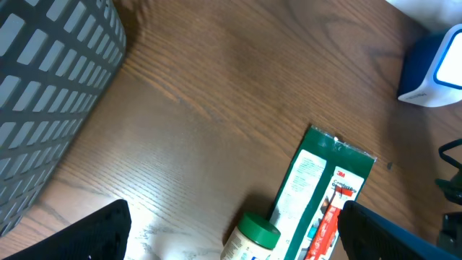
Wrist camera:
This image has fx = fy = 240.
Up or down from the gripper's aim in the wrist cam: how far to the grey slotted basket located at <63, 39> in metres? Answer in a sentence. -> The up/down move of the end effector in its own frame that lines it up with the grey slotted basket located at <63, 39> is 0.056 m up.
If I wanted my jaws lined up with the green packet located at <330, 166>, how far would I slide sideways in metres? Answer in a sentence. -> Measured sideways from the fingers, the position of the green packet located at <330, 166> is 0.173 m right.
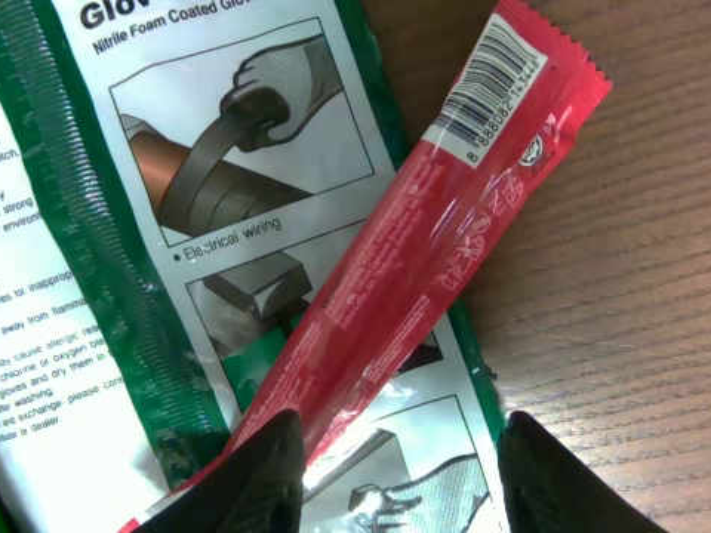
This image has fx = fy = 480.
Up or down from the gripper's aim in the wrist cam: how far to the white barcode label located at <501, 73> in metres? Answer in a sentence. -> The up/down move of the end effector in its own frame that lines it up with the white barcode label located at <501, 73> is 0.064 m up.
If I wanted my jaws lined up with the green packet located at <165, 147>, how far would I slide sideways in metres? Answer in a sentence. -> Measured sideways from the fingers, the position of the green packet located at <165, 147> is 0.051 m left.
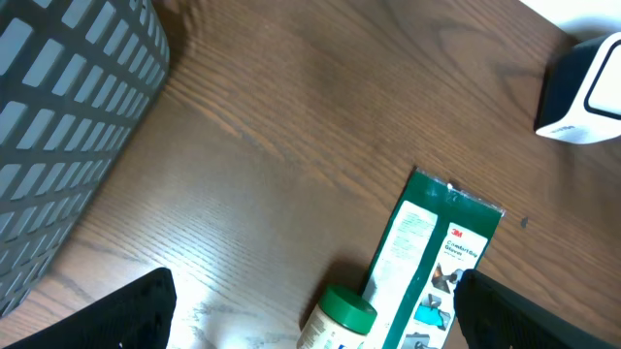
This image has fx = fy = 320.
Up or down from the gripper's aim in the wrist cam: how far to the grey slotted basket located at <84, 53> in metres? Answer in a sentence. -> The up/down move of the end effector in its own frame that lines it up with the grey slotted basket located at <84, 53> is 0.055 m up.
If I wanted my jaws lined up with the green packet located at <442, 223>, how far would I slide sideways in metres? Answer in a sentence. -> Measured sideways from the fingers, the position of the green packet located at <442, 223> is 0.170 m right.
